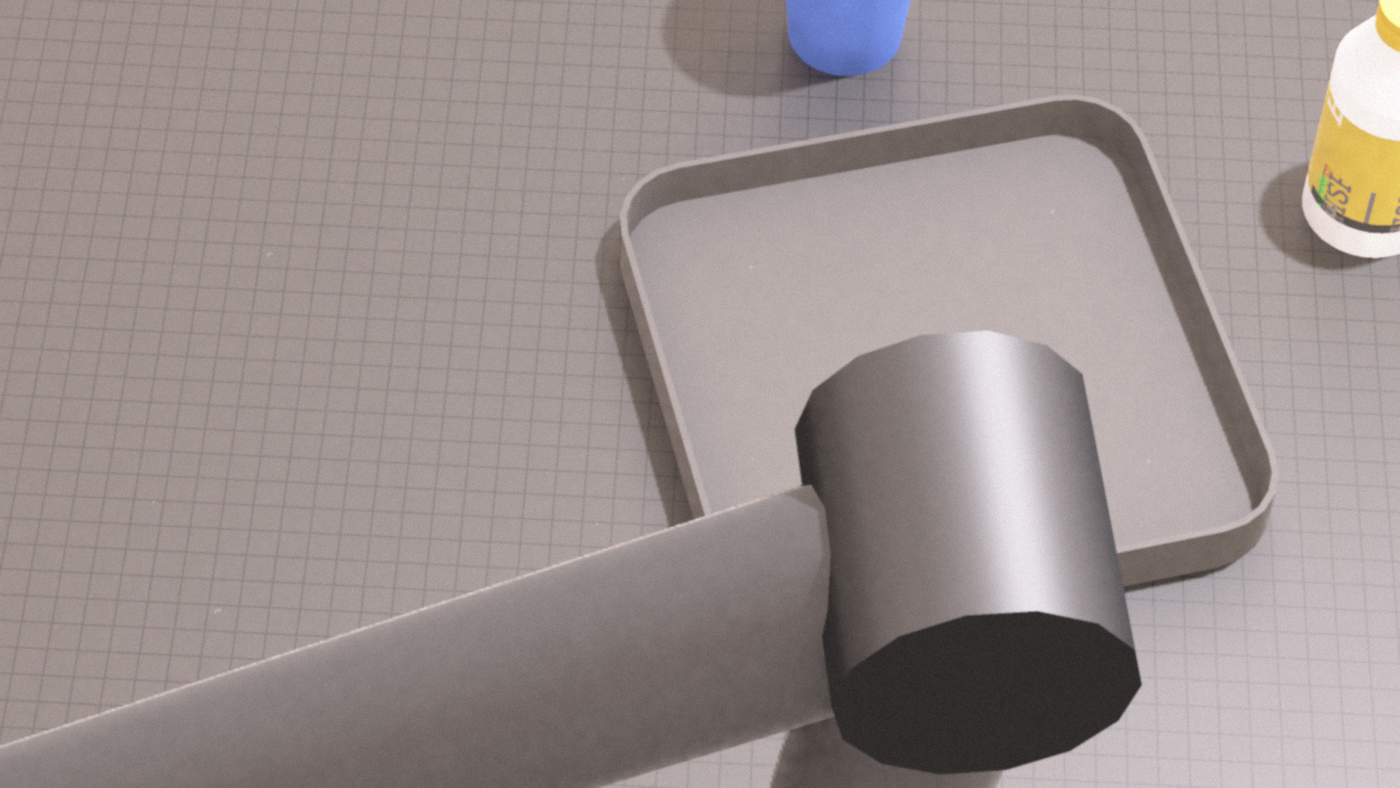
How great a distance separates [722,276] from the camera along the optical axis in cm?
145.6

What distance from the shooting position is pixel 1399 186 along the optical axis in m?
1.435

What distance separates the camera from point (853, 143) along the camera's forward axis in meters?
1.475

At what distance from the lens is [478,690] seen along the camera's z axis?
2.346 feet

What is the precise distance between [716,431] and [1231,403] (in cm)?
19.8

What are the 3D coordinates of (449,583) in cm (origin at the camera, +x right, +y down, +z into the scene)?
(-9.3, 7.0, 137.3)

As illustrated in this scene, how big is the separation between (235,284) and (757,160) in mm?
212

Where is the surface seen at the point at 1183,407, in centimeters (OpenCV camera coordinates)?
(18.6, 0.5, 142.3)

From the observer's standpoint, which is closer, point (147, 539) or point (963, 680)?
point (963, 680)

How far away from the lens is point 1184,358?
143.7cm

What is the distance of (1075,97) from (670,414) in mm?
222

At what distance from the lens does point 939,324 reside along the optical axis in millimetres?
1444

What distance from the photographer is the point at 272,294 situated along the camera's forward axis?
1.451 metres

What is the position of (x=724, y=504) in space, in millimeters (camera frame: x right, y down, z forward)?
(9, 42, 1393)

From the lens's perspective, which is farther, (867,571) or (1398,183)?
(1398,183)

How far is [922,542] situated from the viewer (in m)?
0.674

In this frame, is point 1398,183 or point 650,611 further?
point 1398,183

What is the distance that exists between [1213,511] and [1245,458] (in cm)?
2.8

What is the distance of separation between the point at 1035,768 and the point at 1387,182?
0.280m

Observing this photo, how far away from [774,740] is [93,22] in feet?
1.443

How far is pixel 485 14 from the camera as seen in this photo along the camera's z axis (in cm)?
153.8
